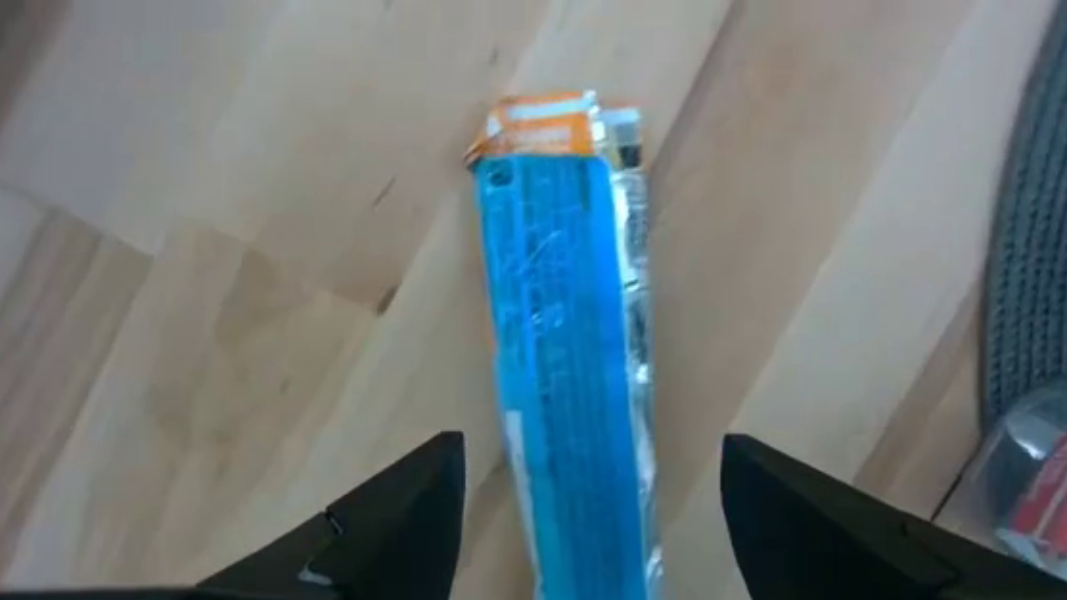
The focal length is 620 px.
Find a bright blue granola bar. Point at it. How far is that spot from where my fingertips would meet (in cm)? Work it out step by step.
Where the fingertips would meet: at (595, 459), depth ≈ 11.0 cm
Bright blue granola bar: at (571, 415), depth ≈ 12.5 cm
Forward = object depth - fingertip depth = 12.5 - 11.0 = 1.5 cm
Right of the fingertips ≈ -0.3 cm
Down from the fingertips ≈ -0.6 cm
Straight-line distance = sqrt(forward^2 + right^2 + down^2) = sqrt(1.5^2 + (-0.3)^2 + (-0.6)^2) = 1.6 cm
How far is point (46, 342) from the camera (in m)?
0.118
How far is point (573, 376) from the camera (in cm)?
12.4
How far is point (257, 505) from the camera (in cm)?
13.3
